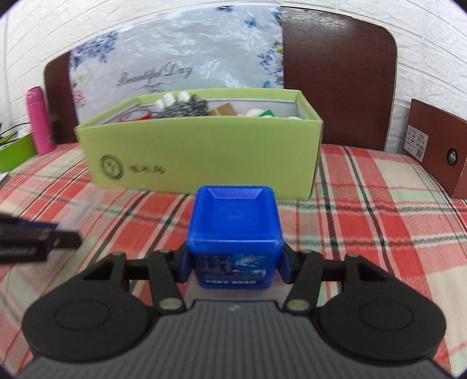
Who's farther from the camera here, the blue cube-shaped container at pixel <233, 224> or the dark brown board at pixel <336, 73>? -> The dark brown board is more distant.
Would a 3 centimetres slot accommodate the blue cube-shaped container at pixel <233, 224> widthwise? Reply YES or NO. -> NO
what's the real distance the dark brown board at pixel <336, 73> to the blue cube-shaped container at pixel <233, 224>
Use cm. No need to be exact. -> Approximately 33 centimetres.
